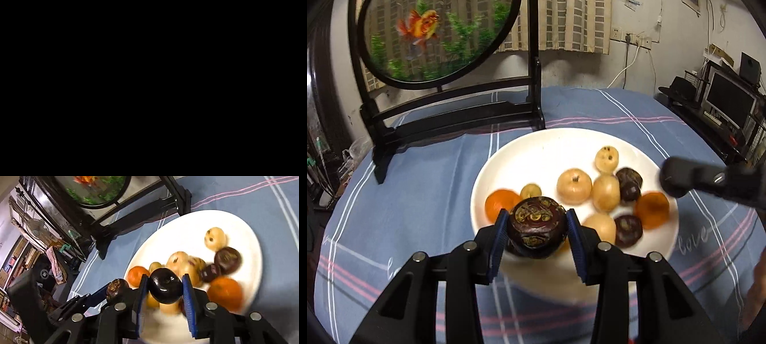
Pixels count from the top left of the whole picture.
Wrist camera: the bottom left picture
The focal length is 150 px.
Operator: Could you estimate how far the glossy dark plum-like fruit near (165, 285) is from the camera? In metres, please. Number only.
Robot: 0.112
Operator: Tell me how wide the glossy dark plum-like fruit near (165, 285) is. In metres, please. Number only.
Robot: 0.032
